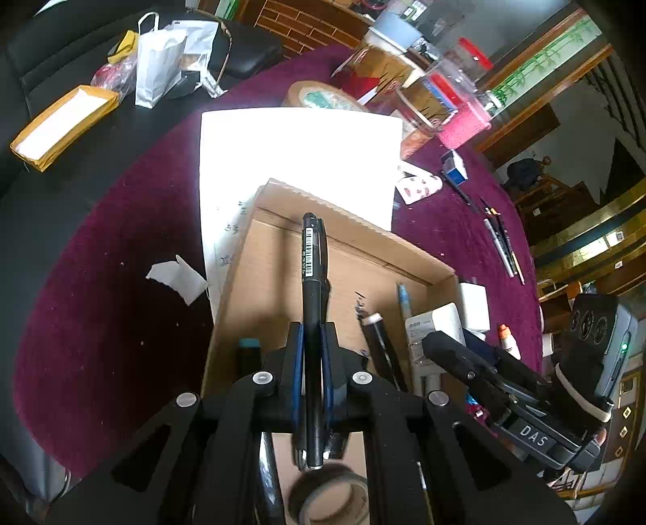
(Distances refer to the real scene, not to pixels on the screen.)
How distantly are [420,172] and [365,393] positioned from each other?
0.333 m

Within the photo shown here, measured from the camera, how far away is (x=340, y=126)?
0.574ft

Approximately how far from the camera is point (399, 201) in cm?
28.1

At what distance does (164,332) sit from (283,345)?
7.4 centimetres

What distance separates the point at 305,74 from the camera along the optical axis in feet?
0.994

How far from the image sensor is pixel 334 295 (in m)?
0.183

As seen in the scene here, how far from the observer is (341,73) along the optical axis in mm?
294

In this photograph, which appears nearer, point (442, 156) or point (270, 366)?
point (270, 366)

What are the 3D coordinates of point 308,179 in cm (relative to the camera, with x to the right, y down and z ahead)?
(-0.2, -6.7, 18.6)

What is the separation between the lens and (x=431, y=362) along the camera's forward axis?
14.5 centimetres

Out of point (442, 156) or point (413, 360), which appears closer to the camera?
point (413, 360)

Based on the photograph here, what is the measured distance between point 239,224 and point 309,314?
0.088 m

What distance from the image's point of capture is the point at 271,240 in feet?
0.573

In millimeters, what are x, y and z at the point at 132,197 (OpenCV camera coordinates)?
(-126, -48, 138)

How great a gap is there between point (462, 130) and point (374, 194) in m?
0.414

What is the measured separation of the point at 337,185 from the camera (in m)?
0.195

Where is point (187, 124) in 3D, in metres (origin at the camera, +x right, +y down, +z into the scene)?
(-0.111, -0.128, 0.178)

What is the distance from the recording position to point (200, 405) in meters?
0.063

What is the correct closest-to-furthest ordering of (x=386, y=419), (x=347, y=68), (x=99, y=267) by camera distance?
(x=386, y=419)
(x=99, y=267)
(x=347, y=68)

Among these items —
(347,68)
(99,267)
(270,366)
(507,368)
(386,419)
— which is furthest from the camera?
(347,68)

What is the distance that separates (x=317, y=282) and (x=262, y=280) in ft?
0.157

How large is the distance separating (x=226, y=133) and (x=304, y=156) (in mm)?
63

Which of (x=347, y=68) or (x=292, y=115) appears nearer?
(x=292, y=115)
